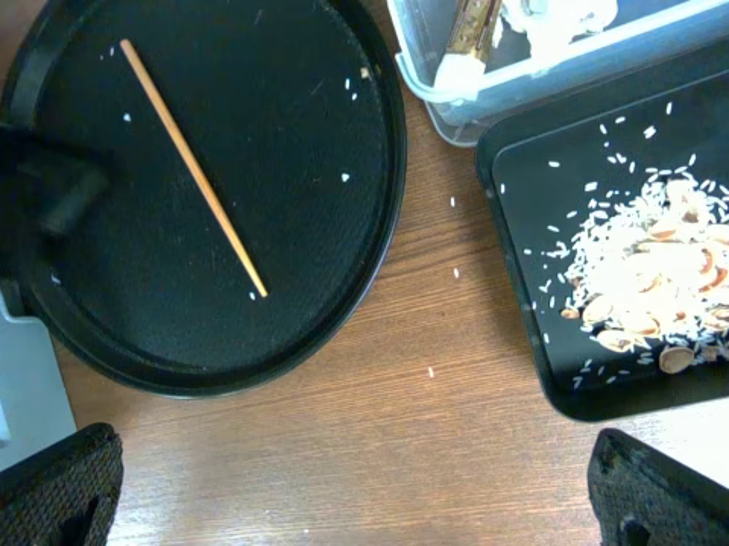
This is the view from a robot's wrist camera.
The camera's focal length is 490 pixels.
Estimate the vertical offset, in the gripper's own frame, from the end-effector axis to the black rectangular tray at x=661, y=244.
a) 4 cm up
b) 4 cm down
b
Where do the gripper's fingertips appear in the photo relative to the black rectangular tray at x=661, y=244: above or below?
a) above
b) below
b
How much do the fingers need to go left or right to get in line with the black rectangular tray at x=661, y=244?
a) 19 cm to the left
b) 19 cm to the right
b
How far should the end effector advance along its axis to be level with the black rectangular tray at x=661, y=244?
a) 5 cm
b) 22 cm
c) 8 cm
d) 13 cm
b
